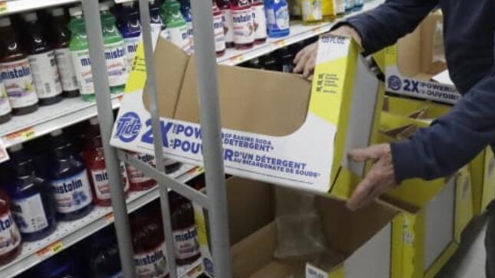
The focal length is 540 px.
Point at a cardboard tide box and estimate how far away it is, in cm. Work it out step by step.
Location: (262, 115)
Endpoints: (120, 108), (374, 123)
Size in pixels = √((374 − 120)² + (123 − 108)²) = 254 px
Physical size ≈ 44.5 cm
Depth = focal length × physical size / size in pixels = 540 × 44.5 / 254 = 94.6 cm
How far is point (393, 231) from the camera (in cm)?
133.1
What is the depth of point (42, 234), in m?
1.309
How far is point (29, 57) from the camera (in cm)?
129.7
